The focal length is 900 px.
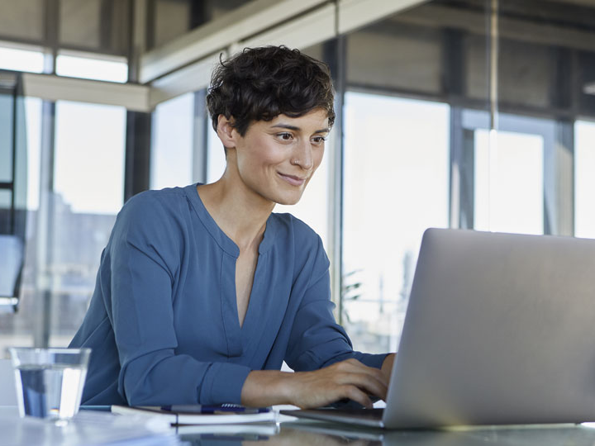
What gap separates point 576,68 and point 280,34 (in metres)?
1.64

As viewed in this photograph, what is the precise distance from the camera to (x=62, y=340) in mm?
4781

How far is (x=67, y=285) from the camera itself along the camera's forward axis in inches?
189

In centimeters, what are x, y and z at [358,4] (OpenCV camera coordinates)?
(26, -95, 392)

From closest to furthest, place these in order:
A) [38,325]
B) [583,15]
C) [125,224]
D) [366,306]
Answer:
[125,224] < [583,15] < [366,306] < [38,325]

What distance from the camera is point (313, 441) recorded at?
2.78ft

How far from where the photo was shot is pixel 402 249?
3.71 meters

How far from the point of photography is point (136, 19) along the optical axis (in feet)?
17.0

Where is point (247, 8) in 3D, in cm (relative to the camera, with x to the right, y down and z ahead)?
(-25, -108, 453)

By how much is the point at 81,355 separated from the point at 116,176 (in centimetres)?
425

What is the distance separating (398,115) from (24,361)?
121 inches

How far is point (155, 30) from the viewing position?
517 cm

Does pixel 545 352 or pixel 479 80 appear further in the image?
pixel 479 80

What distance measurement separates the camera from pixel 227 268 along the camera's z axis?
1.50 metres

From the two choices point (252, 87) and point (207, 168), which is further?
point (207, 168)

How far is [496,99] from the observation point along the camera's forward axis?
3.36m

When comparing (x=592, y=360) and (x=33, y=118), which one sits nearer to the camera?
(x=592, y=360)

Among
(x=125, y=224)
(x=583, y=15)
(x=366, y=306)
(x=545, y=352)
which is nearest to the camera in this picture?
(x=545, y=352)

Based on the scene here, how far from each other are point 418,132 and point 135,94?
6.57 feet

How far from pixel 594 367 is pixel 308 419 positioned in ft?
1.12

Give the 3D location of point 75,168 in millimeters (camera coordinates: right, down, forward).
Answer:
(-1192, -291, 4837)

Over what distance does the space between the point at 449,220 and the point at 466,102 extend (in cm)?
46

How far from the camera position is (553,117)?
3.13m
